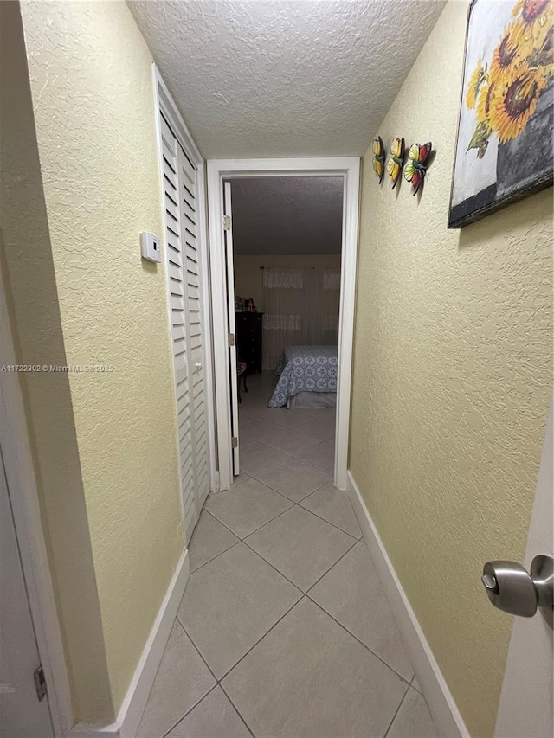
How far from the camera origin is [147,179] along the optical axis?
3.12 ft

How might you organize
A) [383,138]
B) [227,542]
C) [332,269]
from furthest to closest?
[332,269] > [227,542] > [383,138]

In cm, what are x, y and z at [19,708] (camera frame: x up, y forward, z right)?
(-81, 67, -62)

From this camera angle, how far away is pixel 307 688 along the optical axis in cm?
92

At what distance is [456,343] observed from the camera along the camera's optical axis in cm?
79

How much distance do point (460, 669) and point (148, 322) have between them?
4.45ft

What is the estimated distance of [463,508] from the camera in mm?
747

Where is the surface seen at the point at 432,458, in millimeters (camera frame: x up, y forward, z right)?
(-285, 893, 497)

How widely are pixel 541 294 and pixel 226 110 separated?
140cm

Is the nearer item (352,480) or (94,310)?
(94,310)

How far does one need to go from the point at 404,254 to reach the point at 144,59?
111cm

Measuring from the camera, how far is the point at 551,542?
1.22 feet

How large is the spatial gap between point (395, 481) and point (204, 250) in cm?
158

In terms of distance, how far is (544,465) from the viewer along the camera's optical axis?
413 millimetres

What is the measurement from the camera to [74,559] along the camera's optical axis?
26.6 inches

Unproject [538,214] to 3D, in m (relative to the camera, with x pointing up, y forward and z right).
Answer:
(0.30, 0.53, 0.50)

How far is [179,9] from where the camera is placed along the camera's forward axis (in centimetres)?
82

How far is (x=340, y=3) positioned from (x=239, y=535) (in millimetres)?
2170

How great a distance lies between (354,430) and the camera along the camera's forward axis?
1799mm

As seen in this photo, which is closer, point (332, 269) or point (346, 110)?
point (346, 110)

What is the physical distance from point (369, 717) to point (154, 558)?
0.83 metres

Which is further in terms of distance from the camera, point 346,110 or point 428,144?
point 346,110

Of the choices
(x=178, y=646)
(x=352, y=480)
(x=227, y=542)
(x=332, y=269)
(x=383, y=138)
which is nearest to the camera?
(x=178, y=646)
